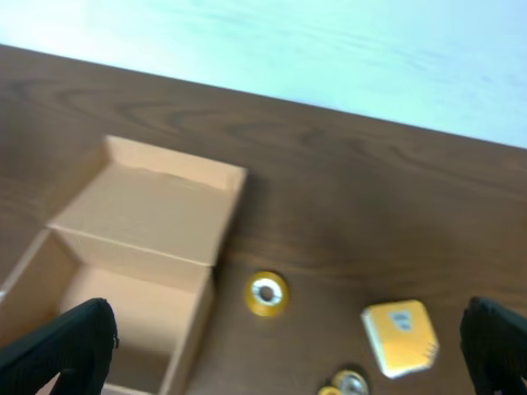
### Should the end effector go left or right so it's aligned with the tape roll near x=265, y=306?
left

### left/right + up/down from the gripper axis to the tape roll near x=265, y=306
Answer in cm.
left by 2.8 cm, down by 24.8 cm

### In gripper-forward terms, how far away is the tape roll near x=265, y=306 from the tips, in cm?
roughly 28.5 cm

